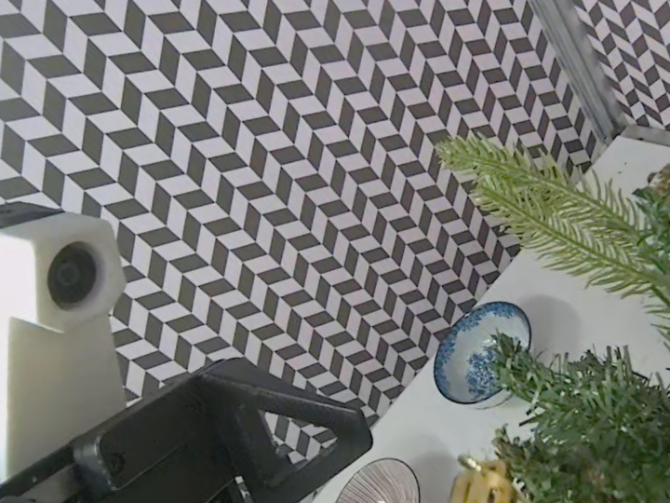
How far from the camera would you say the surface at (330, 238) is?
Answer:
Somewhere near 0.774 meters.
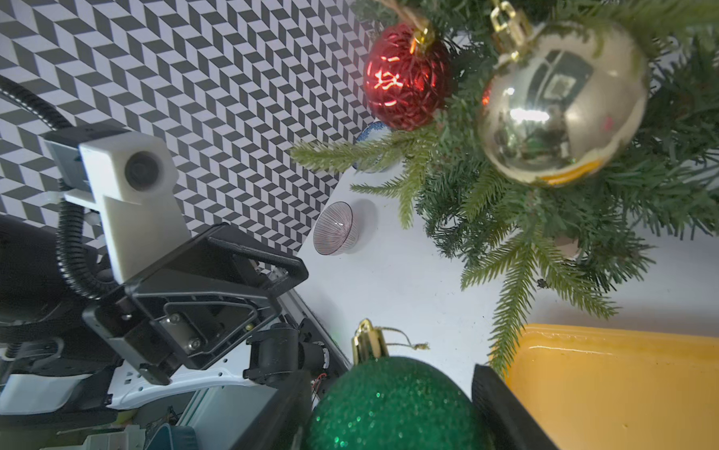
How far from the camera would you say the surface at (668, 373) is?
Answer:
Somewhere near 0.257 meters.
